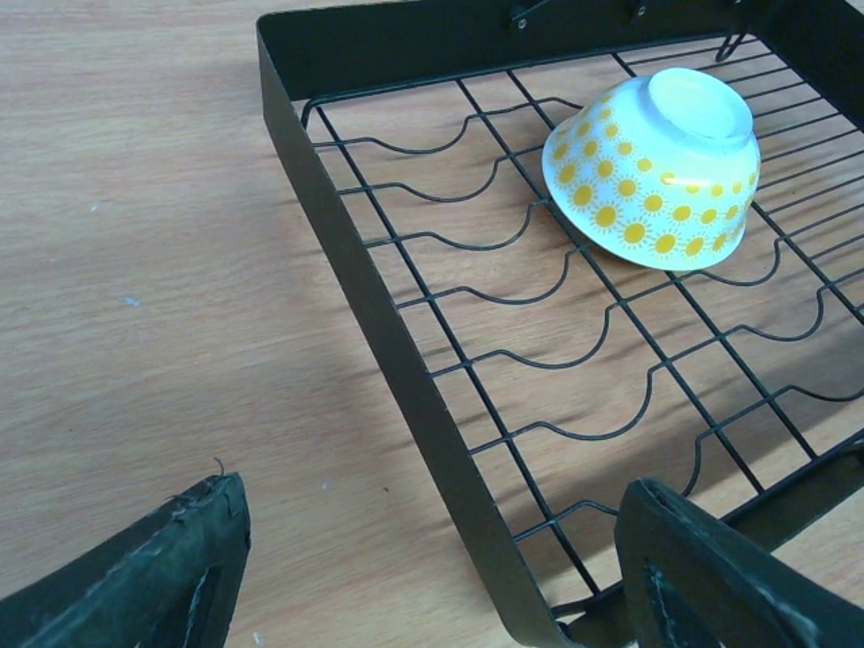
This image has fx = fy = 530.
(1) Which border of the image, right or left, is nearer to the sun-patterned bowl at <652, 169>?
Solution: Right.
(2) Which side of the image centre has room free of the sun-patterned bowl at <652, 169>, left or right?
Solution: Left.
